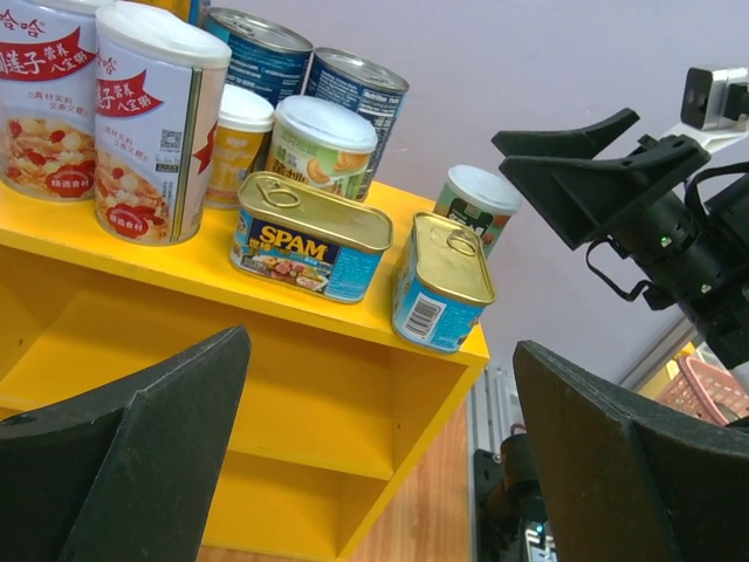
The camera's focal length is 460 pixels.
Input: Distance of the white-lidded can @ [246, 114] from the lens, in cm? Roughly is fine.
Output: I'd say 31 centimetres.
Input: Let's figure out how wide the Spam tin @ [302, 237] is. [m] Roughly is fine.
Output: Just about 0.09 metres.
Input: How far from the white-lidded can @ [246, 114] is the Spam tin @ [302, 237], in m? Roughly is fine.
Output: Around 0.11 metres, point to point.
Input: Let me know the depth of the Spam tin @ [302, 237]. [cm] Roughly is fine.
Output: It's 28 centimetres away.
